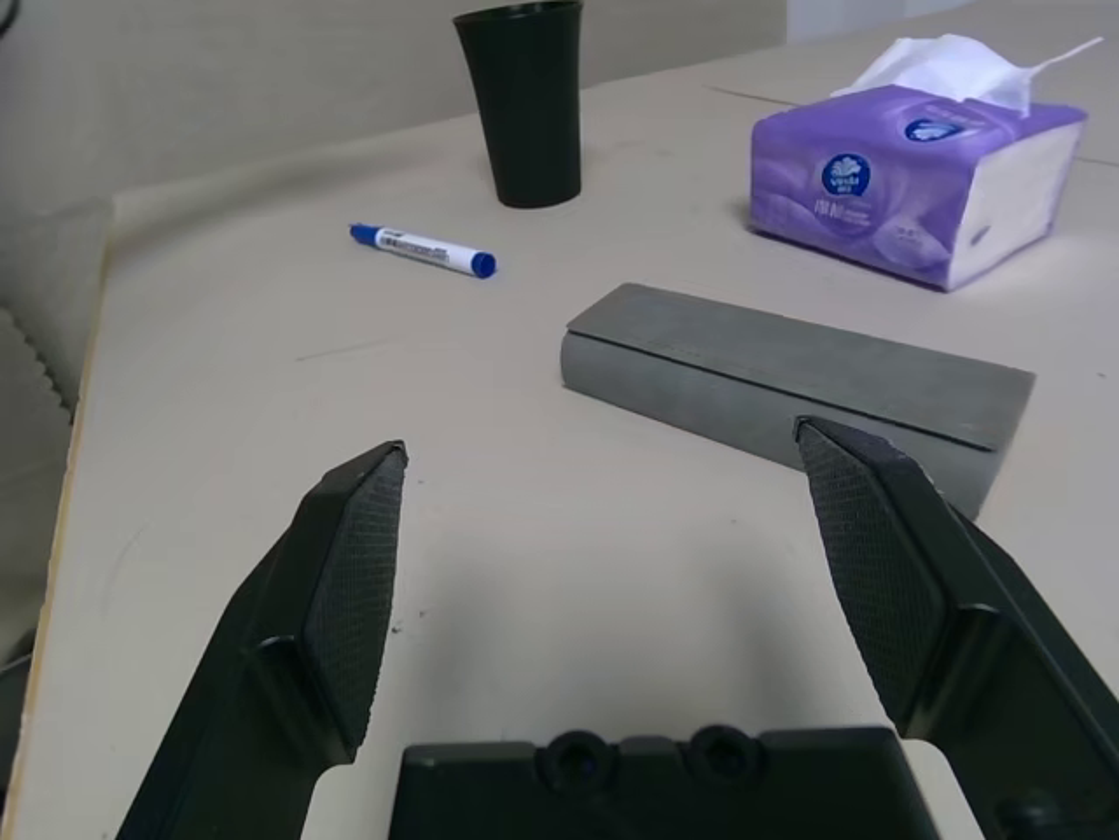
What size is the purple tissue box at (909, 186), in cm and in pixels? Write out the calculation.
Actual size ≈ 14.6 cm
Edge pixels: (752, 168), (1056, 204)
Size in the image = √((1056 - 752)² + (204 - 168)²) = 306 px
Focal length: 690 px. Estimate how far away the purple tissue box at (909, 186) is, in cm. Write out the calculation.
Depth = focal length · actual size / size in the image = 690 · 14.6 / 306 = 32.9 cm
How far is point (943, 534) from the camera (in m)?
0.086
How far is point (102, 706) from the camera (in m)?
0.181
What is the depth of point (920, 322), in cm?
29.6
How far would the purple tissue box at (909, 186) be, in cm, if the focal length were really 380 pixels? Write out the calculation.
Depth = focal length · actual size / size in the image = 380 · 14.6 / 306 = 18.1 cm
